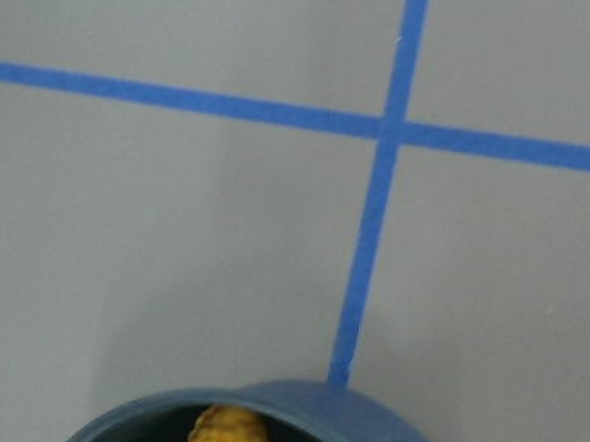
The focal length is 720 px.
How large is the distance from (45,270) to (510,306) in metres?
0.233

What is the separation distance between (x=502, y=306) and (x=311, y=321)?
8.5cm

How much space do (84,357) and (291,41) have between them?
0.184 m

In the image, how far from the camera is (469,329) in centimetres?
29.4

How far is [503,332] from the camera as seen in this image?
28.8 centimetres

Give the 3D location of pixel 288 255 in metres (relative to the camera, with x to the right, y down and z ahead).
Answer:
(-0.003, 0.016, 0.328)

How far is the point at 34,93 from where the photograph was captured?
1.275ft

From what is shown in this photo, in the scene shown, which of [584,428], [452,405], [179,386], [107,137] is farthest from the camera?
[107,137]

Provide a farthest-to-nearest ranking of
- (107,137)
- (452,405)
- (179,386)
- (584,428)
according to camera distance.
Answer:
(107,137)
(179,386)
(452,405)
(584,428)

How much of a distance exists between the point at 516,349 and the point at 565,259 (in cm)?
4.2

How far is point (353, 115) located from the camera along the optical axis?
12.66 inches

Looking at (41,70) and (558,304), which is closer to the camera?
(558,304)

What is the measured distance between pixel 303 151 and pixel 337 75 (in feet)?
0.122

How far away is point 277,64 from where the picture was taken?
33.8 cm

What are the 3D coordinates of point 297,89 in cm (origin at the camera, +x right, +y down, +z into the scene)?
(0.1, -6.0, 33.3)

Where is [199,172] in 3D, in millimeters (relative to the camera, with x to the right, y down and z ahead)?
(-45, -23, 349)

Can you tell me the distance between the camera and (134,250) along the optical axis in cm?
35.8

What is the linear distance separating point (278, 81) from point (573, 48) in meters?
0.130

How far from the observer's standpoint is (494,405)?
0.287 meters

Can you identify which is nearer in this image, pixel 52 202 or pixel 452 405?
pixel 452 405

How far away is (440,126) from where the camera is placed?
306 mm

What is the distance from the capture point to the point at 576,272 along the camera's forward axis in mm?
279

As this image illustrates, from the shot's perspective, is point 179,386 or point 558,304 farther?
point 179,386
